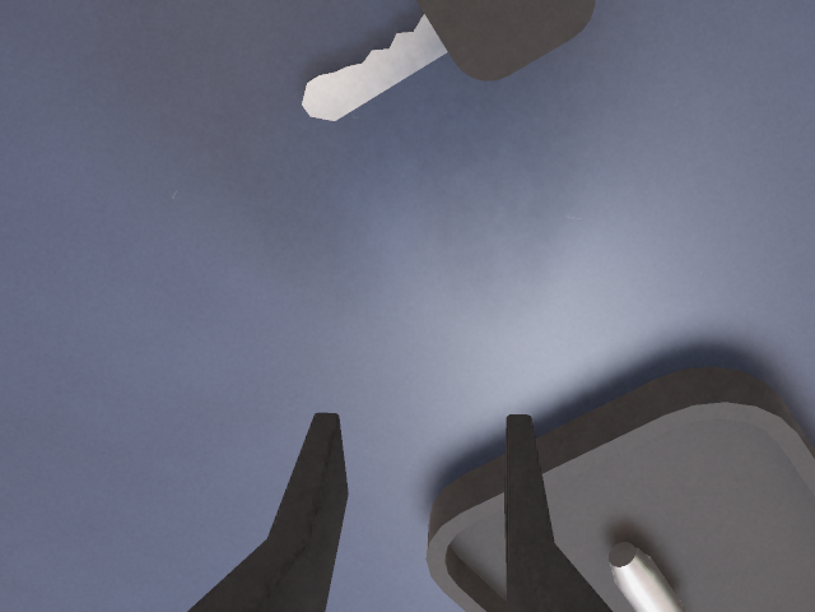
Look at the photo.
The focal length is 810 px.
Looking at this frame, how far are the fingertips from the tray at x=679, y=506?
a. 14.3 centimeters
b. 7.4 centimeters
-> b. 7.4 centimeters
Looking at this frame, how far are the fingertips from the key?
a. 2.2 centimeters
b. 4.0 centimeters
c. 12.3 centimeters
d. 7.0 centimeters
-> d. 7.0 centimeters
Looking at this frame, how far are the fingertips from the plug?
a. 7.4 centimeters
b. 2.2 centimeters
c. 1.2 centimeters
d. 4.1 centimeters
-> a. 7.4 centimeters
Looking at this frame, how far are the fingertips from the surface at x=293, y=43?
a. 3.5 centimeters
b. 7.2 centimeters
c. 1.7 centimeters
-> b. 7.2 centimeters
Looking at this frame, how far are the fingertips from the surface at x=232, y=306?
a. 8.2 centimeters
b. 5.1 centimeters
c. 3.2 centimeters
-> b. 5.1 centimeters
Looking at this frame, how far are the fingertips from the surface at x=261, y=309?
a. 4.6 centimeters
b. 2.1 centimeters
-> a. 4.6 centimeters
